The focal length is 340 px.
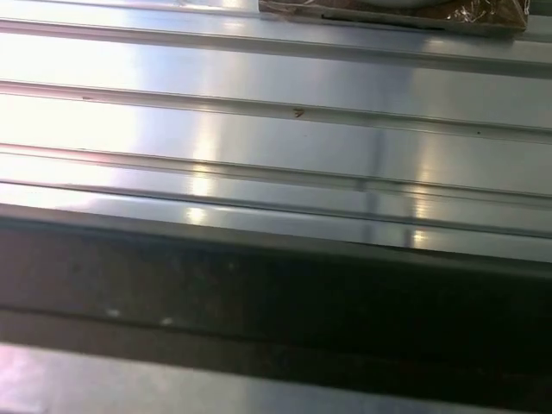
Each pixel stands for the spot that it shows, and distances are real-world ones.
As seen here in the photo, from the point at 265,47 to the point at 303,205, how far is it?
102 millimetres

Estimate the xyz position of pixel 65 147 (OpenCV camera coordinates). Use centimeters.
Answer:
(-13.5, -4.1, 21.8)

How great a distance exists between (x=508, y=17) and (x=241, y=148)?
7.06 inches

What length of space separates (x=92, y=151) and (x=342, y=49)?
0.17 metres

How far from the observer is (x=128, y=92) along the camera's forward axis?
0.21 m

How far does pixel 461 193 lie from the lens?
0.21 metres

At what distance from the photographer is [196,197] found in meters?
0.21

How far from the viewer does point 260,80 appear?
214 millimetres

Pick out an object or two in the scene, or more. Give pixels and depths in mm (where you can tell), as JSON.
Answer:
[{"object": "case wall", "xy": [260, 294]}, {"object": "slatted table", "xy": [260, 113], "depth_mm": 214}]

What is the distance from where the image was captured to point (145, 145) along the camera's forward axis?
0.21 metres

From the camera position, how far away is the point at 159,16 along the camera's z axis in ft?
0.70

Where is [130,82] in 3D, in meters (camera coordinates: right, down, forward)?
(-0.091, -0.082, 0.215)

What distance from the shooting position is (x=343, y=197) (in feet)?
0.69

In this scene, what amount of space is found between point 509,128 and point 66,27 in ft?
0.94

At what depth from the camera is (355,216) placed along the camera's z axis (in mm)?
209
